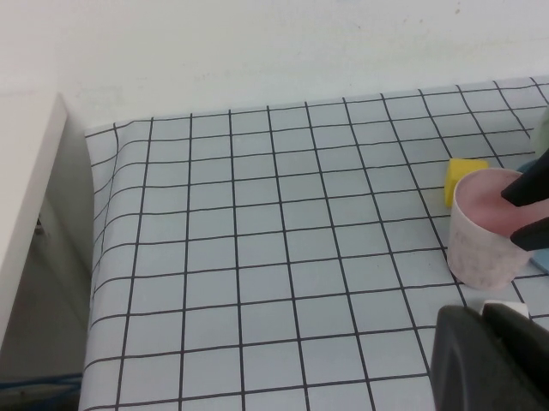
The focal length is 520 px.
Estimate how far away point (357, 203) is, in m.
0.586
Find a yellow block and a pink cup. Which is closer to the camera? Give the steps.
Yellow block: at (460, 167), depth ≈ 56.1 cm
Pink cup: at (485, 260), depth ≈ 45.5 cm
Comparison: 45.5 < 56.1
Closer to the camera: pink cup
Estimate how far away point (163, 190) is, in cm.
61.7
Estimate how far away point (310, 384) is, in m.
0.434
